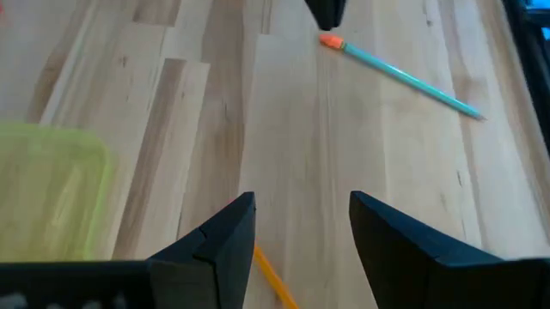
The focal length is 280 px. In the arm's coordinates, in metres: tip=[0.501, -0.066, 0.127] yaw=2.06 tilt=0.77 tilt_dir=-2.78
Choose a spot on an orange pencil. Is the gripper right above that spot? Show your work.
Orange pencil: pixel (281, 290)
Where the gripper would land: (273, 241)
Error right in the image ~ 0.006 m
Error up in the image ~ -0.037 m
Image right, in the arm's axes = (cos(yaw), sin(yaw)) = (cos(2.06), sin(2.06)) = (-0.470, 0.883)
Image up, in the arm's axes = (-sin(yaw), cos(yaw)) = (-0.883, -0.470)
Move = error right * image right + error up * image up = 0.006 * (-0.470, 0.883) + (-0.037) * (-0.883, -0.470) = (0.030, 0.023) m
New position = tip + move = (0.501, -0.066) + (0.030, 0.023) = (0.531, -0.043) m
Distance to move = sqrt(0.030**2 + 0.023**2) = 0.038 m
Lined up (within 0.02 m)? 0.038 >= 0.02, so no
